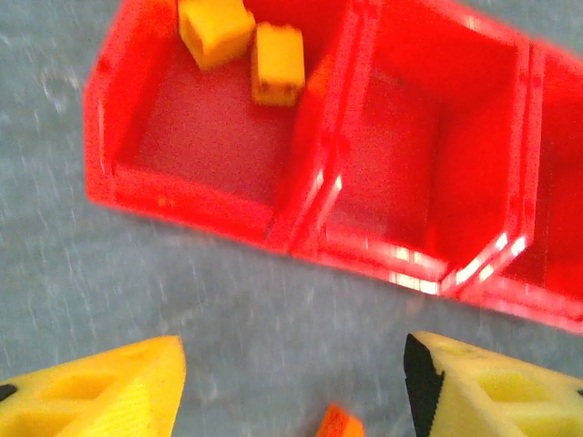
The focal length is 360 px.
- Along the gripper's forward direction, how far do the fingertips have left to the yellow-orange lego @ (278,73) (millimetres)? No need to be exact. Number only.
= 189
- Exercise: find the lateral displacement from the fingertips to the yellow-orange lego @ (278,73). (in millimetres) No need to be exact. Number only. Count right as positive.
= -10
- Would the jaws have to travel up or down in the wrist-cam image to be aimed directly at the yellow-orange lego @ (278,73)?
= up
